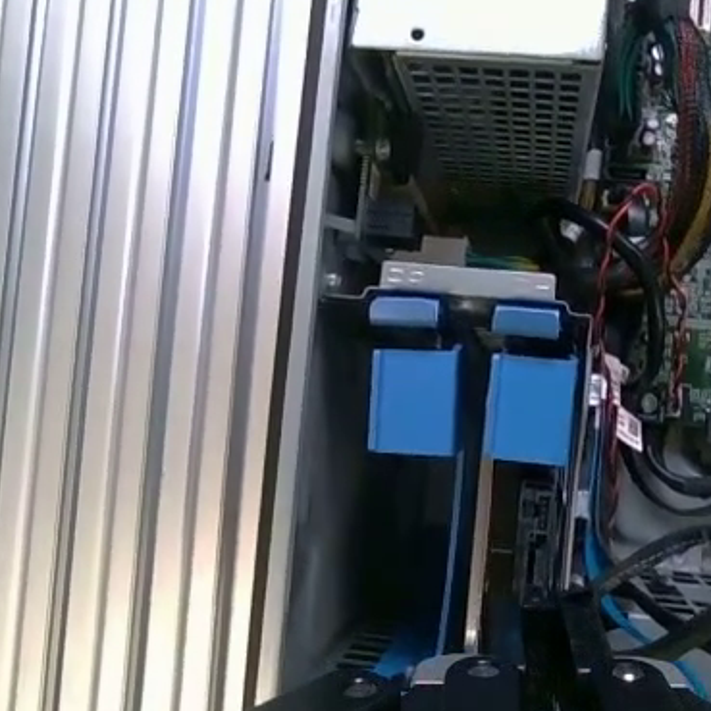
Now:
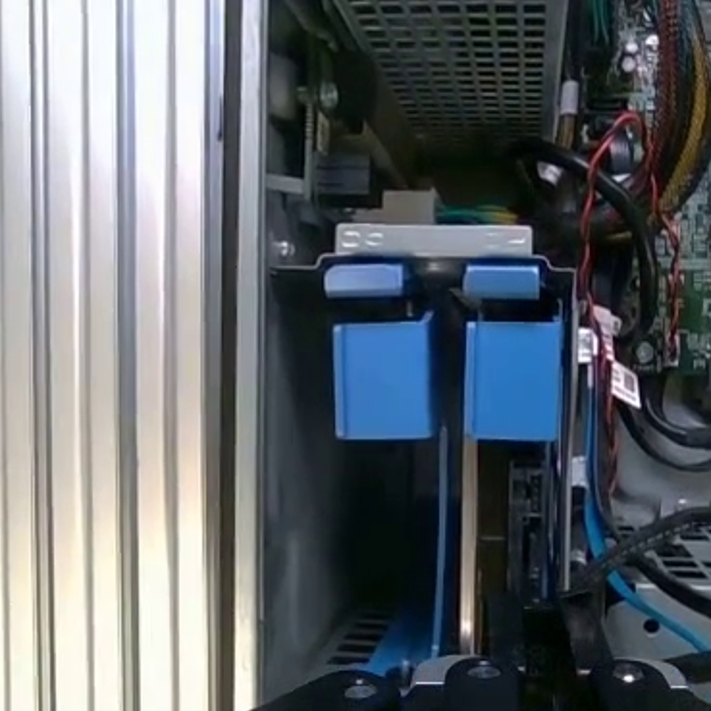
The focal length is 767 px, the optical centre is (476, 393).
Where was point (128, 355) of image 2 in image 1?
[163, 372]
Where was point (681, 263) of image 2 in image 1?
[687, 321]
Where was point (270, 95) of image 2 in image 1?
[334, 145]
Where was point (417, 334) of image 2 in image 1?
[447, 362]
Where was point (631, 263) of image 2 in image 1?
[640, 318]
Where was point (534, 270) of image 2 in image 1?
[555, 314]
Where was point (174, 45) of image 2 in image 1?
[233, 92]
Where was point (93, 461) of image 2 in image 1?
[120, 470]
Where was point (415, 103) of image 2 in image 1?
[454, 160]
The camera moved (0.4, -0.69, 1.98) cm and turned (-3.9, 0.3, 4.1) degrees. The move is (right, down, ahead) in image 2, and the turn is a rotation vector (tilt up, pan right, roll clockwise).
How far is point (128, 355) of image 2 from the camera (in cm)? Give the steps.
Match in image 1: (163, 372)
Lens distortion: small
With the camera's turn undone = (163, 372) rotated by (3.9, -0.3, -4.1) degrees = (155, 342)
Shift in x = 155 − 128 = 27 px
Pixels from centre = 155 − 476 = -321 px
Depth = (focal length × move right − pixels from centre × move ahead) ÷ shift = (767 × 0.4 − (-321) × 1.98) ÷ 27 = (306.8 − (-635.58)) ÷ 27 = 942.38 ÷ 27 = 34.9 cm
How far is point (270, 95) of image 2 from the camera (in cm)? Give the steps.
Match in image 1: (334, 145)
Lens distortion: small
With the camera's turn undone = (334, 145) rotated by (3.9, -0.3, -4.1) degrees = (307, 97)
Shift in x = 307 − 270 = 37 px
Pixels from centre = 307 − 476 = -169 px
Depth = (focal length × move right − pixels from centre × move ahead) ÷ shift = (767 × 0.4 − (-169) × 1.98) ÷ 37 = (306.8 − (-334.62)) ÷ 37 = 641.42 ÷ 37 = 17.3 cm
